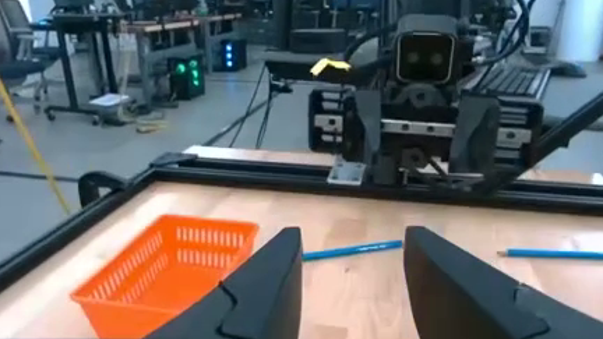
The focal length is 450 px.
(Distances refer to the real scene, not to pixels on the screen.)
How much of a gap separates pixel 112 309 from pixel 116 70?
474.5cm

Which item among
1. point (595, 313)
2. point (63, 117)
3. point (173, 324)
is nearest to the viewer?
point (173, 324)

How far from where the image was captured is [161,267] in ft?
1.572

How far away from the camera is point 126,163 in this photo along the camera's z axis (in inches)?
124.54

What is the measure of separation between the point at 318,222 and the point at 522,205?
0.285 meters

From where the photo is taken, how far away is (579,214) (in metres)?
0.599

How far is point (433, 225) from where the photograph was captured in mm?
580

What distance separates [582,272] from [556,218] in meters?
0.132

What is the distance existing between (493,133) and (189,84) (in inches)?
190.78

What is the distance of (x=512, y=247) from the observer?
1.719 feet

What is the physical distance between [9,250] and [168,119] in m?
2.265

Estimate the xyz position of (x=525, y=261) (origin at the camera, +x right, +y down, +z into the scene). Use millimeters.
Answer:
(251, 103, 495)

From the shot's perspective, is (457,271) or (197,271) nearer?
(457,271)

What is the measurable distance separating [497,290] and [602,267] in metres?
0.519

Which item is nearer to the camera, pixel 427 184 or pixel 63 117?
pixel 427 184

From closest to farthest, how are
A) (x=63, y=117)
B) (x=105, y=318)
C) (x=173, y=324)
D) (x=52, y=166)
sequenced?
(x=173, y=324), (x=105, y=318), (x=52, y=166), (x=63, y=117)

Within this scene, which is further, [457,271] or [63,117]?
[63,117]

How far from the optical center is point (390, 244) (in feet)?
1.739

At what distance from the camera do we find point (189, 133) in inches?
150.12

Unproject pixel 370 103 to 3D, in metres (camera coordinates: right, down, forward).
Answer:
(0.054, -0.052, 0.354)

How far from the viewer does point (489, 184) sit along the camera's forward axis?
2.069 ft

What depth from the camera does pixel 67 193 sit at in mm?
2751

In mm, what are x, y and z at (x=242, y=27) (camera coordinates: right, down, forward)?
(-720, -1738, 5537)
